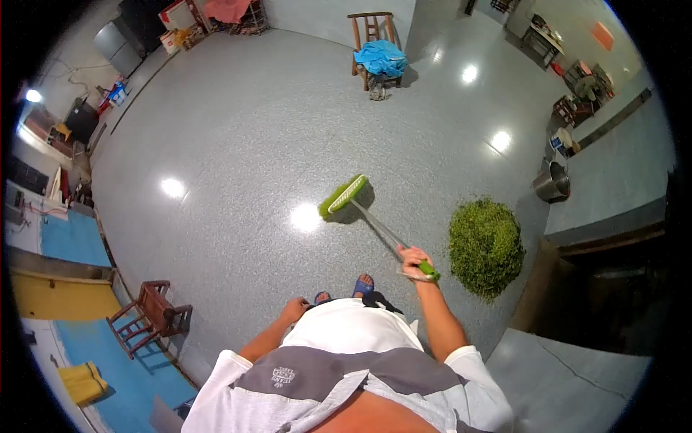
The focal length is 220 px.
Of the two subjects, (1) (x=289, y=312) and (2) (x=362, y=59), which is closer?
(1) (x=289, y=312)

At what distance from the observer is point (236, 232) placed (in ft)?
4.929

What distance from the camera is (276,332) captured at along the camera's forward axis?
49.0cm

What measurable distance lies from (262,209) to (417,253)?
1.252m

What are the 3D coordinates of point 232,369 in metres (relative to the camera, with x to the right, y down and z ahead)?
(-0.182, 0.244, 0.265)

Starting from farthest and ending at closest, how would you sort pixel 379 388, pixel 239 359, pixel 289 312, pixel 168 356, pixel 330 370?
pixel 168 356
pixel 289 312
pixel 239 359
pixel 330 370
pixel 379 388

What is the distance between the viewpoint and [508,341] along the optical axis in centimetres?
118.1

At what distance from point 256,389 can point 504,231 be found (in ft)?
5.171

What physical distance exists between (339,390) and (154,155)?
9.826ft

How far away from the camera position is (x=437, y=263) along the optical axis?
141.4 centimetres

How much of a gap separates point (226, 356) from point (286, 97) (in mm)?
2044

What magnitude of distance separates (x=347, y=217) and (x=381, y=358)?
4.231 ft

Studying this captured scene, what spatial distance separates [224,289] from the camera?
55.31 inches

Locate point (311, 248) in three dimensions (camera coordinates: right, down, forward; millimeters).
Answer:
(-219, 201, 1467)

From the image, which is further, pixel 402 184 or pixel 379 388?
pixel 402 184

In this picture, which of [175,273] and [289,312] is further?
[175,273]

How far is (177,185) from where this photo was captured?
1634 millimetres

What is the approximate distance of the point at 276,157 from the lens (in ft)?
5.368

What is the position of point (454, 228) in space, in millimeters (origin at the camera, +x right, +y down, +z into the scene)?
(798, 70, 1471)

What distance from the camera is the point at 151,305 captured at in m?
1.002

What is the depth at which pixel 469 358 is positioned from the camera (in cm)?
29.1

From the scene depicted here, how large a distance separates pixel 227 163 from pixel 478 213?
2061mm

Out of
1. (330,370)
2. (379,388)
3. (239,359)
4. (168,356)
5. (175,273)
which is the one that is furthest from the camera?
(175,273)
